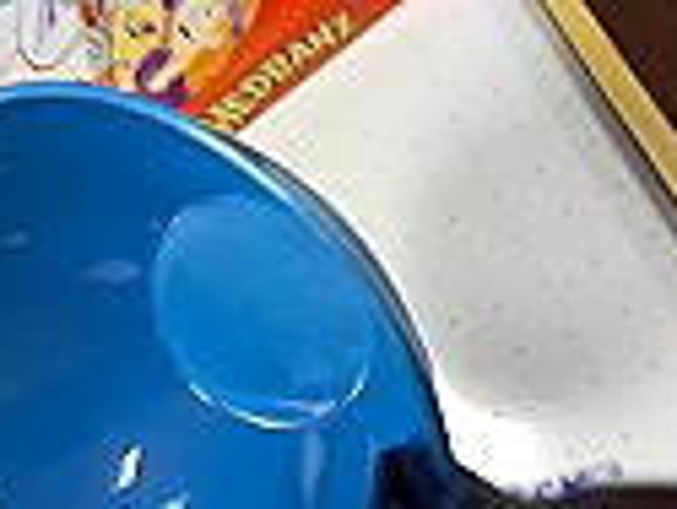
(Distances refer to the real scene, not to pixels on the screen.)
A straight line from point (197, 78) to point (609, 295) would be 270mm long.
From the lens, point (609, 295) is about 227mm away.
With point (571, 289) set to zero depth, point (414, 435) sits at -135mm.
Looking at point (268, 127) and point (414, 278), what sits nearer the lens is point (414, 278).
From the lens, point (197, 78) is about 317mm away.
